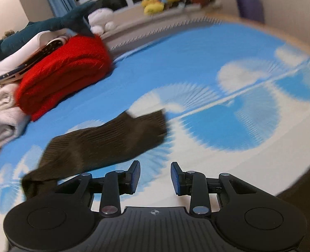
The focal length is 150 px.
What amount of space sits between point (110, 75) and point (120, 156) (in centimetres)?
50.2

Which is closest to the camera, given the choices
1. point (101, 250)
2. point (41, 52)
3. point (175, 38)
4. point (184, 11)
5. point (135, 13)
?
point (101, 250)

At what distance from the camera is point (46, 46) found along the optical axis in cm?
57.8

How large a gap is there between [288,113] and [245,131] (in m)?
0.137

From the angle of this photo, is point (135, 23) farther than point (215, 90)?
Yes

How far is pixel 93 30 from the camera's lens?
3.166ft

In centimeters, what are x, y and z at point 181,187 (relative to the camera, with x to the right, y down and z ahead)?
(1.6, 3.7, 8.8)

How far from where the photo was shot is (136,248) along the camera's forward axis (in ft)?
0.122

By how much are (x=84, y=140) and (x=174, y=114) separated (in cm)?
23.3

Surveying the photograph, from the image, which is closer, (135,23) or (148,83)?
(148,83)

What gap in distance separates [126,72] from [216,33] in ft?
1.797

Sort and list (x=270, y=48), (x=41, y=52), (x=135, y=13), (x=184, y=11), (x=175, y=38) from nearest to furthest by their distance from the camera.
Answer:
1. (x=270, y=48)
2. (x=41, y=52)
3. (x=175, y=38)
4. (x=184, y=11)
5. (x=135, y=13)

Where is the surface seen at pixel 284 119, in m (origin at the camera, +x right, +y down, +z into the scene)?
(0.296, -0.016, 0.261)

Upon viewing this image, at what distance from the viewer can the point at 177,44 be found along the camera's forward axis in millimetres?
712

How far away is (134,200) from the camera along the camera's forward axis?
0.878 feet

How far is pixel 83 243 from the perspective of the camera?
0.036 meters

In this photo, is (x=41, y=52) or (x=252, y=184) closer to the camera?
(x=252, y=184)

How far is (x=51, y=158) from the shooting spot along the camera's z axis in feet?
1.159

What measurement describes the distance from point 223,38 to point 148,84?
476mm

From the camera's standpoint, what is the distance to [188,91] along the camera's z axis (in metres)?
0.426

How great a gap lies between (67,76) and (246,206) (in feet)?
2.523

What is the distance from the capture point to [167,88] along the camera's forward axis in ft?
1.542

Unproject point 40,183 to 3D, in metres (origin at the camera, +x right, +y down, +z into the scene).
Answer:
(-0.330, 0.164, 0.333)
